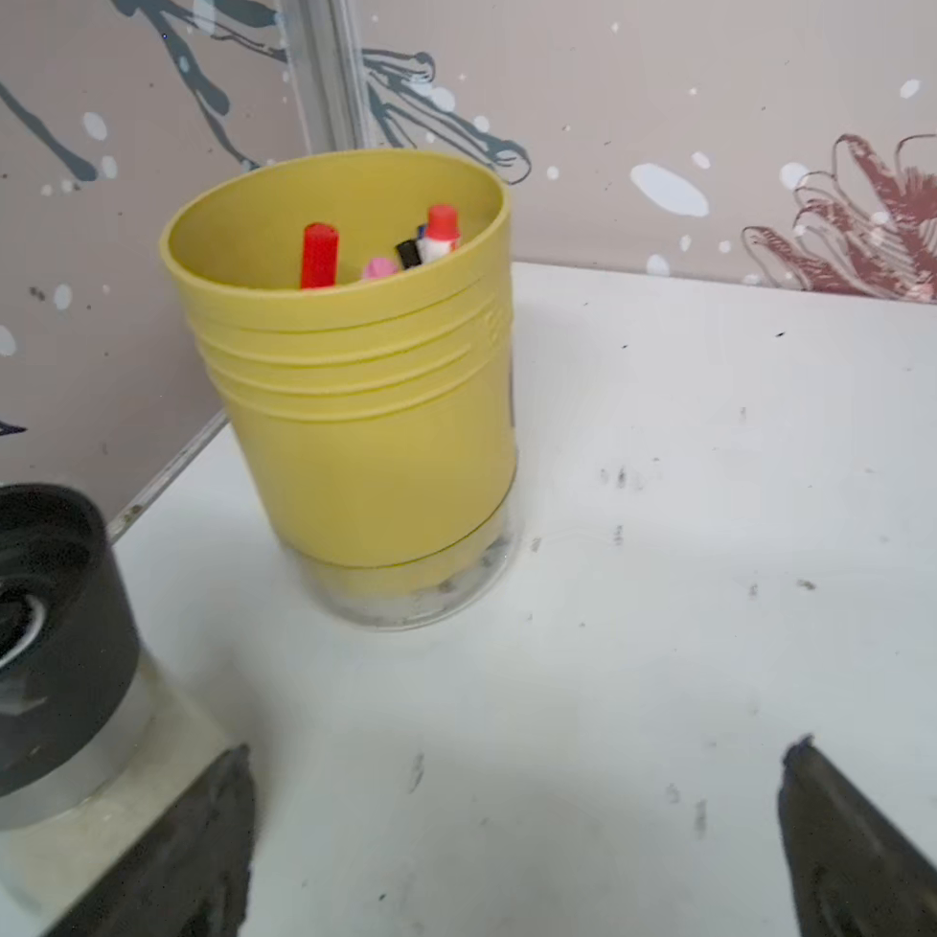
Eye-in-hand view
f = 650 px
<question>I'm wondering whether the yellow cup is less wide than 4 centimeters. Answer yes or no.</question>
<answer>no</answer>
